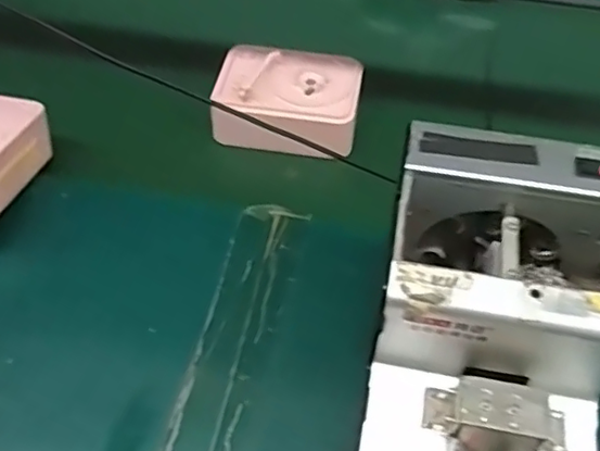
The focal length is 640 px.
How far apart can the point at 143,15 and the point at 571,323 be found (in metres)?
0.69

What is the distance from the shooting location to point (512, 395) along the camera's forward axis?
1.023 feet

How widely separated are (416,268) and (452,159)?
0.08m

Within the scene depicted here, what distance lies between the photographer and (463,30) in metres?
0.82

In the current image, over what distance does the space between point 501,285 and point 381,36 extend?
1.982 ft

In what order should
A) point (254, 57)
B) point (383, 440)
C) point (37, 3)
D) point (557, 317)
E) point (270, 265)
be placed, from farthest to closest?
point (37, 3), point (254, 57), point (270, 265), point (383, 440), point (557, 317)

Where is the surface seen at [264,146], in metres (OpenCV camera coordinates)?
(-0.032, -0.069, 0.586)

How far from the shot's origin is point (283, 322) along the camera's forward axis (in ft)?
1.51

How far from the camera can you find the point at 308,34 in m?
0.86

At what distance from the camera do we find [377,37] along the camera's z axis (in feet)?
2.77

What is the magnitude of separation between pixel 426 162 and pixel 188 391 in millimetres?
217

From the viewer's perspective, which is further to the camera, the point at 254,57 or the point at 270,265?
the point at 254,57

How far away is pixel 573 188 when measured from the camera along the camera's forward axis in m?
0.34

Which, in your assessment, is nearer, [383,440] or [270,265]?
[383,440]

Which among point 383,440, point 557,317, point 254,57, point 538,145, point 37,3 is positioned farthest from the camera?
point 37,3

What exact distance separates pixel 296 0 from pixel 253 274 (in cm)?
47.8

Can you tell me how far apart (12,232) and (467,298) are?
0.36m

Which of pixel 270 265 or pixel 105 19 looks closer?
pixel 270 265

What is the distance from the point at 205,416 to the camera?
1.361 feet

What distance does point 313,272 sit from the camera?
48.7 cm

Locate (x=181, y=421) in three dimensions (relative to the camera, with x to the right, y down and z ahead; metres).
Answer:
(-0.077, 0.128, 0.412)

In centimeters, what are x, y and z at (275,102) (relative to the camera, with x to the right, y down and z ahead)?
(-2.1, -10.5, 57.2)

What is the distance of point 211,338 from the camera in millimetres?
452
